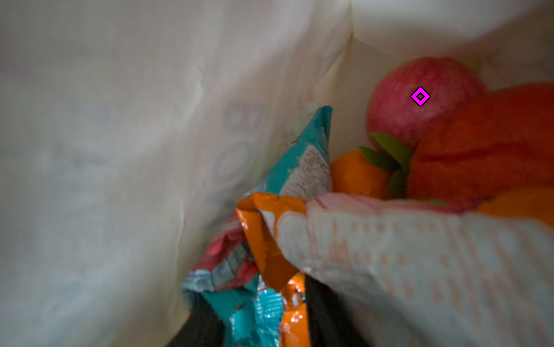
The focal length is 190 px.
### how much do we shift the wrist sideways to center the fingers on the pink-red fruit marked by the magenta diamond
About 7.6 centimetres right, I think.

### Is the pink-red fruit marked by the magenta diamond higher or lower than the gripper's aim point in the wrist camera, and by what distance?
7.5 centimetres up in the tool frame.

